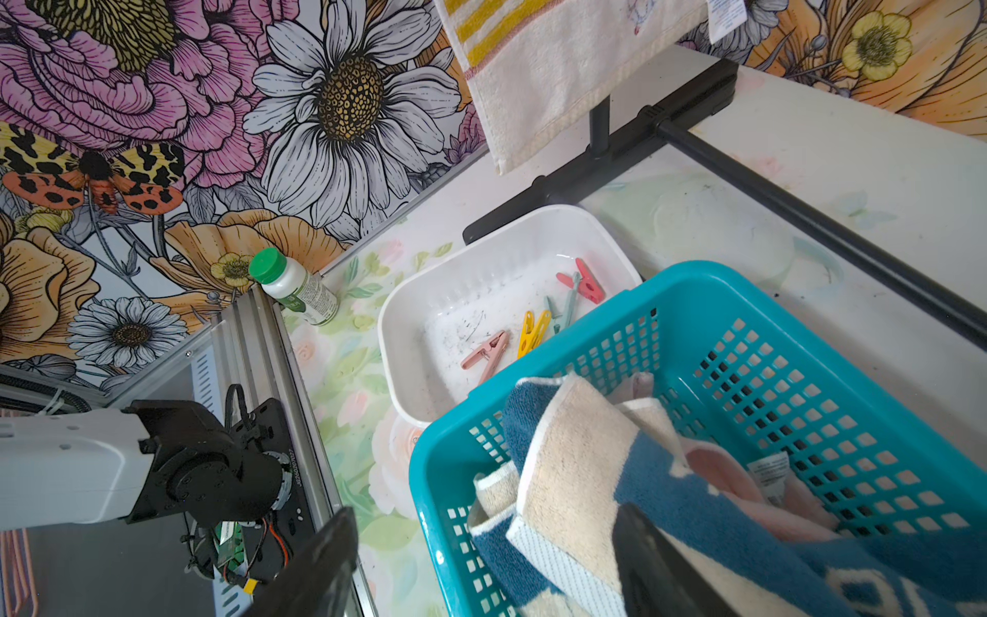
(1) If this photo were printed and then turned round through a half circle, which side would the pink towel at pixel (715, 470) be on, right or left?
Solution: Left
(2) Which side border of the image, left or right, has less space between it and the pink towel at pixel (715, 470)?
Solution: Right
